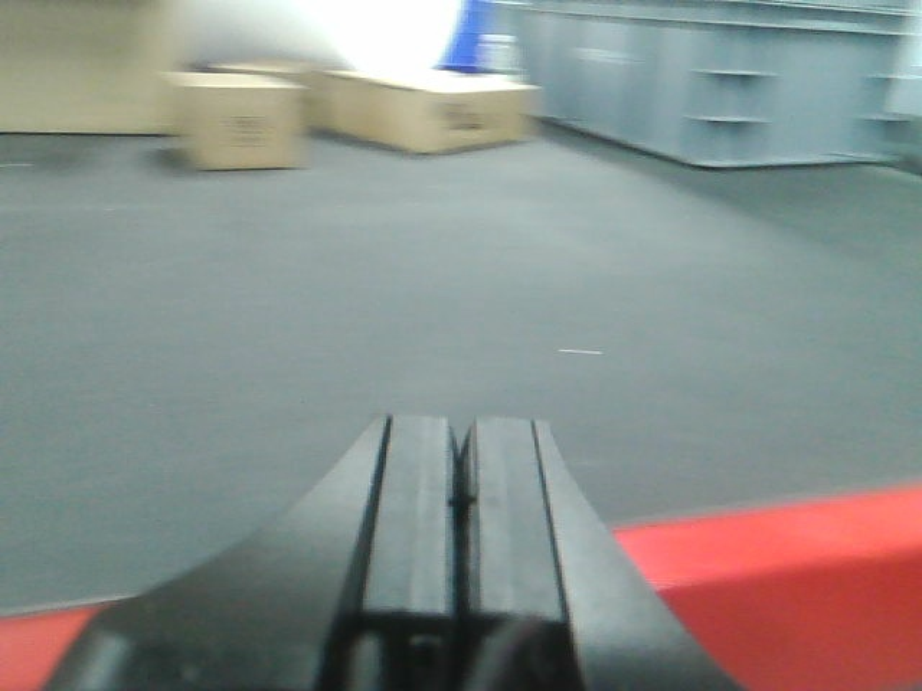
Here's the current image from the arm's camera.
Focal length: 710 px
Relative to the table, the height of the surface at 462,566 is 6 in.
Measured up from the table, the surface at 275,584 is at 6 in.
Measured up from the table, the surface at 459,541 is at 6 in.
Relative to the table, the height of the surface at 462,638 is 6 in.
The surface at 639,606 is 6 in above the table.
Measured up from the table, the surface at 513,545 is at 6 in.
